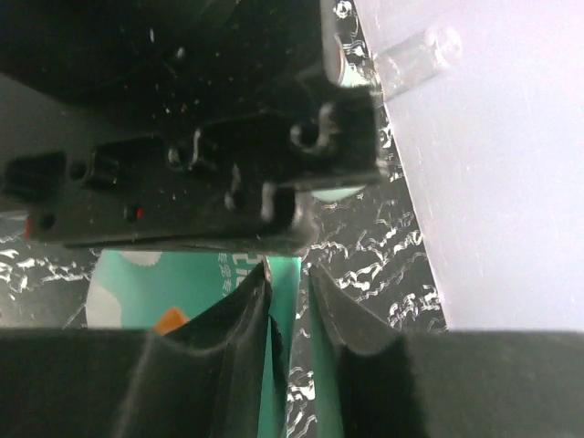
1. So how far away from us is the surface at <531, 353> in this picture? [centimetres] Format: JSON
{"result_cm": 3.1}
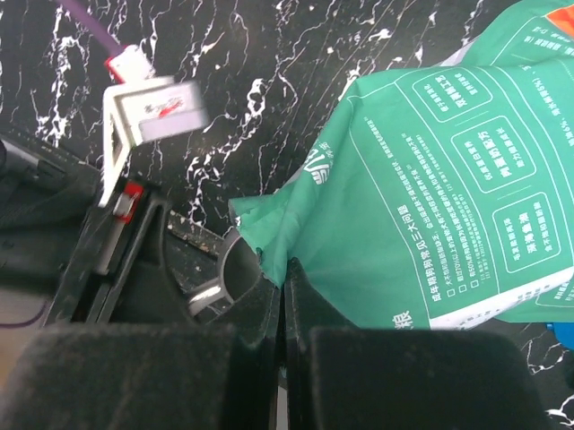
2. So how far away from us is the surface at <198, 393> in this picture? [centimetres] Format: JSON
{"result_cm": 2.9}
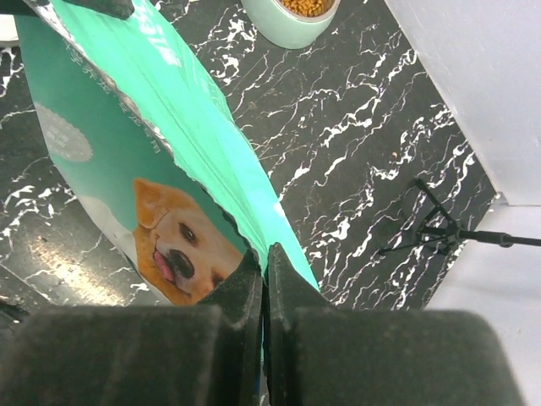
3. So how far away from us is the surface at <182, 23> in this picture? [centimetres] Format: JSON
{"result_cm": 44.6}
